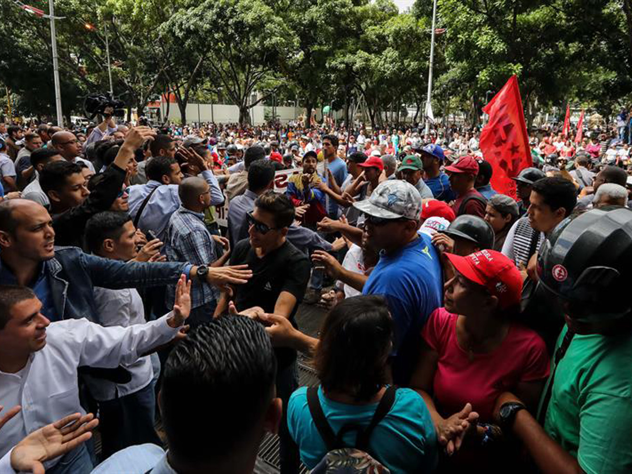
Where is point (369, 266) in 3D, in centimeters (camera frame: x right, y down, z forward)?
(41, 23, 349)

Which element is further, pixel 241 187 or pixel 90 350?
pixel 241 187

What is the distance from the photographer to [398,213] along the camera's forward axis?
2.39m

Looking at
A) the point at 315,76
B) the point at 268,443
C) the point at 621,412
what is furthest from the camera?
the point at 315,76

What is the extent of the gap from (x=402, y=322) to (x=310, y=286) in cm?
401

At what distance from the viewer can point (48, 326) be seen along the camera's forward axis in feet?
6.75

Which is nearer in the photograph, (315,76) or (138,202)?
(138,202)

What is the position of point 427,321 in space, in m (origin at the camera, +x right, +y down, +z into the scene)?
(0.54, 0.40, 2.17)

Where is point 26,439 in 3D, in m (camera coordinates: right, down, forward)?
(-0.99, 0.70, 1.61)

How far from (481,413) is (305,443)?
2.47 ft

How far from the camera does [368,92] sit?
3255 cm

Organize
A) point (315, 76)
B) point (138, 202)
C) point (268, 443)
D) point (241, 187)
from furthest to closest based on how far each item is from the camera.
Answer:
point (315, 76), point (241, 187), point (138, 202), point (268, 443)

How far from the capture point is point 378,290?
2243mm

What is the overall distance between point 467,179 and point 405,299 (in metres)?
2.84

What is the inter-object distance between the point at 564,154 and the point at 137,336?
18083 mm

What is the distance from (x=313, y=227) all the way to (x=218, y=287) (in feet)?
11.4

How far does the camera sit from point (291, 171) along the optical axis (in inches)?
279

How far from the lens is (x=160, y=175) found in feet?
14.8

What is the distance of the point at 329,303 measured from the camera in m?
4.62

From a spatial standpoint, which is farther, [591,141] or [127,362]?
[591,141]

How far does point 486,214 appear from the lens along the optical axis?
13.6 ft

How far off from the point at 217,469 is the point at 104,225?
224 centimetres

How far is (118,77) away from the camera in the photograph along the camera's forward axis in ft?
101
